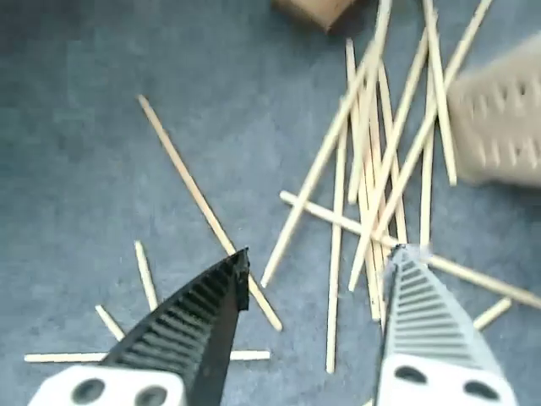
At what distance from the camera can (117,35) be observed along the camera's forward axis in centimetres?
28.1

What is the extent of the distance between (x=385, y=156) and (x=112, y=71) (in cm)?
20.5

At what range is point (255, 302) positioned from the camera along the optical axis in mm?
271

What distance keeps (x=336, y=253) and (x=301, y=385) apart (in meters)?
0.100

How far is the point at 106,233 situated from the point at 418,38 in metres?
0.257

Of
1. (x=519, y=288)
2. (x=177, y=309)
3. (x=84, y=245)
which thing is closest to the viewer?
(x=177, y=309)

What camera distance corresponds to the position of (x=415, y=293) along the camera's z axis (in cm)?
10.2

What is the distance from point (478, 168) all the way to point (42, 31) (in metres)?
0.319

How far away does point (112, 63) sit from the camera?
0.921 ft

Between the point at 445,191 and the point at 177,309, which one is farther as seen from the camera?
the point at 445,191

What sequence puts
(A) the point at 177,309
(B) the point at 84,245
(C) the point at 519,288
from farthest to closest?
(B) the point at 84,245 > (C) the point at 519,288 > (A) the point at 177,309

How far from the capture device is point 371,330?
0.857ft

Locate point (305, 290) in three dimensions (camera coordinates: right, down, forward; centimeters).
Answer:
(2.4, 6.1, 26.6)

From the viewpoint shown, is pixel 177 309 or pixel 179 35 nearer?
pixel 177 309

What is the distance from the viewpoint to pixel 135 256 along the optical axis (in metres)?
0.280

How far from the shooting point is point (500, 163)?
0.192 m

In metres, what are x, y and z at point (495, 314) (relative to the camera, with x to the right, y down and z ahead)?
(0.147, 0.072, 0.249)

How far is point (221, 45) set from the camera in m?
0.271

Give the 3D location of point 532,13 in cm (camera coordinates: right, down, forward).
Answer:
(16.9, -12.2, 24.3)

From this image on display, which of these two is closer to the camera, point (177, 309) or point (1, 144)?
point (177, 309)

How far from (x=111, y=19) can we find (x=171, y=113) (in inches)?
3.35

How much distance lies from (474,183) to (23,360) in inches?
14.08

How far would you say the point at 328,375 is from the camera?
0.268 m
